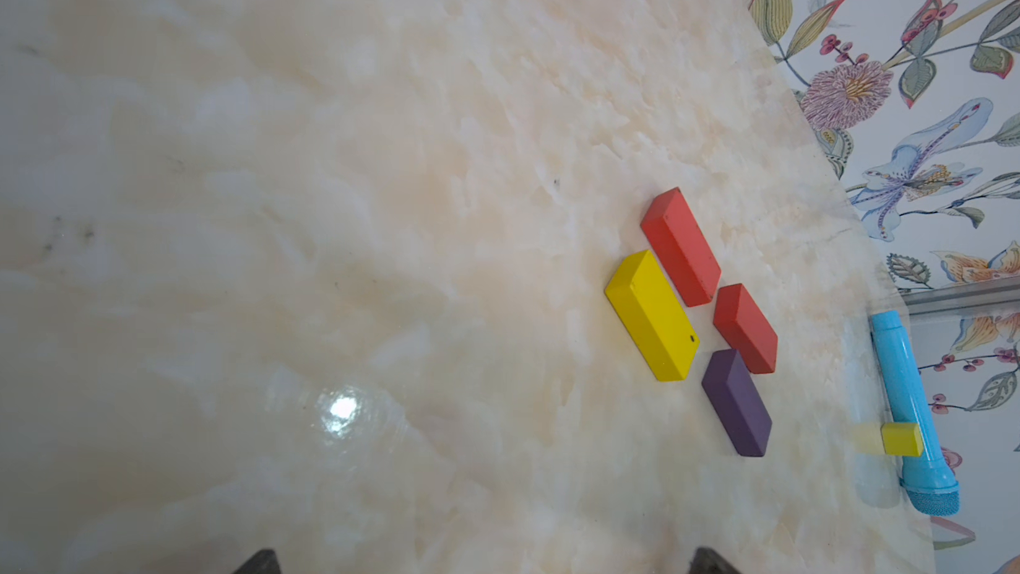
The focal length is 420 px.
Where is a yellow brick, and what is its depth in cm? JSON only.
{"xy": [643, 300], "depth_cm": 20.3}
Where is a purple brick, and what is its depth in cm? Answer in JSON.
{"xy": [738, 405], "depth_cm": 24.7}
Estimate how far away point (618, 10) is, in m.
0.252
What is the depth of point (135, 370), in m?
0.098
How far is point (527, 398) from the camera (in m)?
0.169
